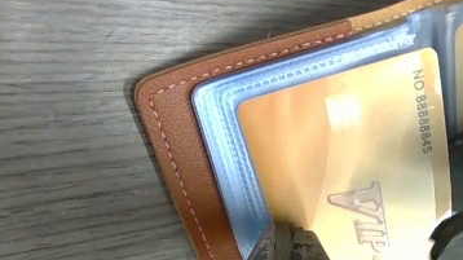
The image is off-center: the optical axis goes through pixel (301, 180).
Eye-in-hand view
What would the camera-frame (x forward, y left, z up) coordinates of the tan credit card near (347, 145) be, in mm, if you shifted the origin to the gripper's fingertips?
Answer:
(-7, -16, 28)
